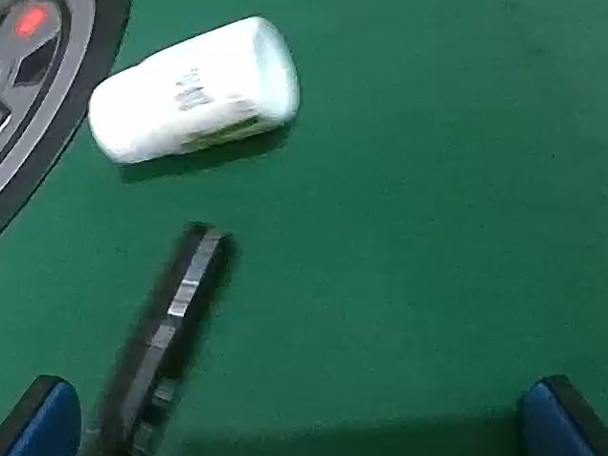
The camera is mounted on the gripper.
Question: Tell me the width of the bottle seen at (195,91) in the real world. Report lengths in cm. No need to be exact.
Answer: About 3 centimeters

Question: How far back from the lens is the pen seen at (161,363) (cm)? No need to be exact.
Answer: About 14 centimeters

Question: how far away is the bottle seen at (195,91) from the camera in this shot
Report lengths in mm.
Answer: About 154 millimeters

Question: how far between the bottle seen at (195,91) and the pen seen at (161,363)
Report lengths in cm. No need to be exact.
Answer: About 7 centimeters

